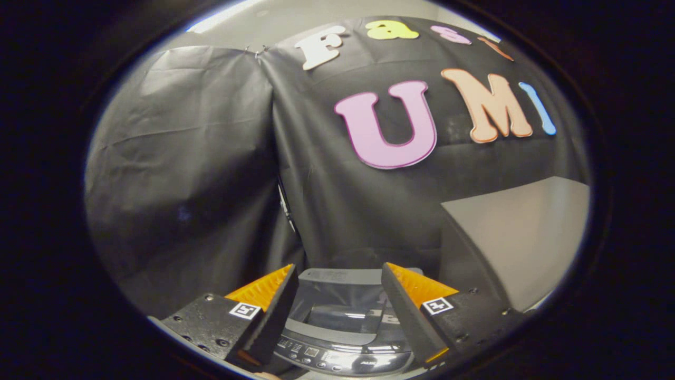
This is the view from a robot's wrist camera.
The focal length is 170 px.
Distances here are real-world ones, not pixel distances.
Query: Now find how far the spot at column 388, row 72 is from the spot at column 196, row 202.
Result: approx. 713 mm
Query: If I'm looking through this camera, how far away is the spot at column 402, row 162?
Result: approx. 478 mm
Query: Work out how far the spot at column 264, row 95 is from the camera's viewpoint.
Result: approx. 527 mm
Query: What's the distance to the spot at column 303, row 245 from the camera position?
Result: approx. 641 mm
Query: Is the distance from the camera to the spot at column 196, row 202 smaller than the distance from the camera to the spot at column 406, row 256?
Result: yes
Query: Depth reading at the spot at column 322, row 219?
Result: approx. 614 mm
